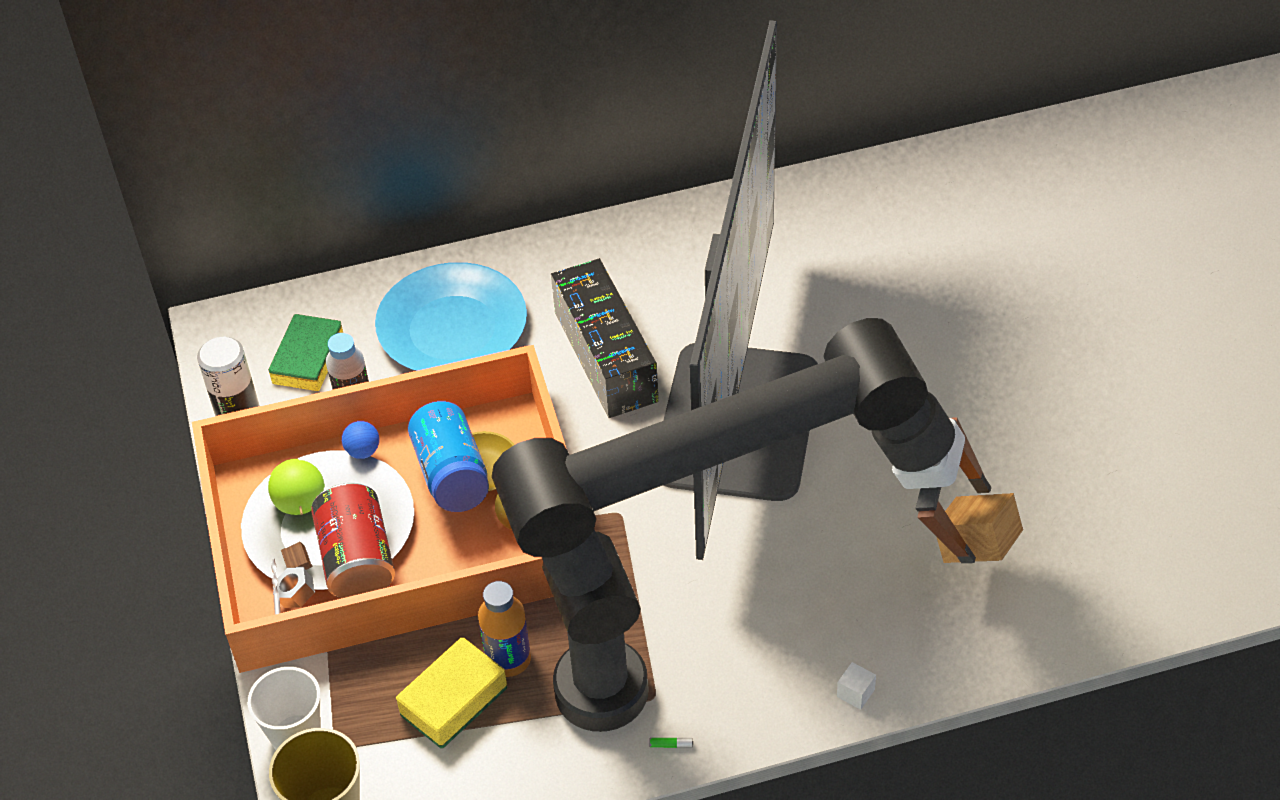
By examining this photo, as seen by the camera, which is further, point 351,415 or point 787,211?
point 787,211

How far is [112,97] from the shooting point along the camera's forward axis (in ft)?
7.423

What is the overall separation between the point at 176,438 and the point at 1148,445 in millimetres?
1749

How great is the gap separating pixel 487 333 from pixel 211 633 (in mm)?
950

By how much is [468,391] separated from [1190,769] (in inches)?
50.03

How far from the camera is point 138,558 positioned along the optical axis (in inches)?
128.15

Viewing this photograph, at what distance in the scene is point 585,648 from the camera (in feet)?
6.623

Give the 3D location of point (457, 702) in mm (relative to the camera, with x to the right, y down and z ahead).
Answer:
(-189, 313, 2091)

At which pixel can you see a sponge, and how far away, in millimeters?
(452, 692), 2099 millimeters

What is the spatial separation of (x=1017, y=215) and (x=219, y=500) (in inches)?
41.43

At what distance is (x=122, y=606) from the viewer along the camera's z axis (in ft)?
10.484

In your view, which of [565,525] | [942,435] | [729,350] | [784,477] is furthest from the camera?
[784,477]

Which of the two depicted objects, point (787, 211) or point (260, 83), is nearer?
point (260, 83)

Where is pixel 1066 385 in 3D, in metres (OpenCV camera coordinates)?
(0.502, -0.017, 2.384)

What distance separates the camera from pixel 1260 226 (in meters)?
2.539

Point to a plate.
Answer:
[449, 315]

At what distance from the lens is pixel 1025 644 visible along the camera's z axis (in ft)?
7.070

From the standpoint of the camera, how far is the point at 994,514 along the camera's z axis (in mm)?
2114

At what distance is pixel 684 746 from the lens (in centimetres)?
208.4
